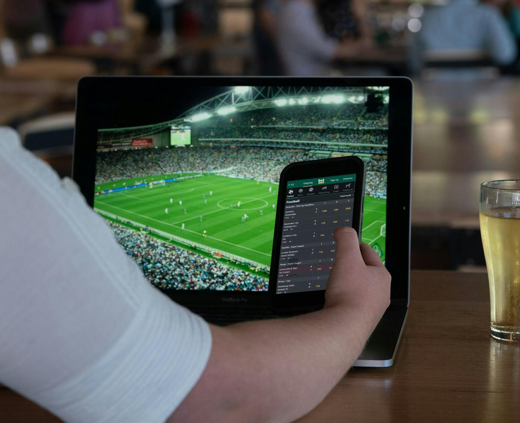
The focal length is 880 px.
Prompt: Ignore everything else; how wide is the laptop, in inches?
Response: The physical width of the laptop comes out to 13.6 inches.

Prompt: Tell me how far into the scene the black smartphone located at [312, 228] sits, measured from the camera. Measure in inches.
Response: Seen from the camera, the black smartphone located at [312, 228] lies at a depth of 32.6 inches.

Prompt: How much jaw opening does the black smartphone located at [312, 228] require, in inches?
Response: The breadth of the black smartphone located at [312, 228] is about 3.3 inches.

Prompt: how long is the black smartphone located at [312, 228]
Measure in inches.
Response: End to end, the black smartphone located at [312, 228] spans about 6.0 inches.

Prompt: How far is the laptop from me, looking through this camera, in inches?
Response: The laptop appears at a camera distance of 35.7 inches.

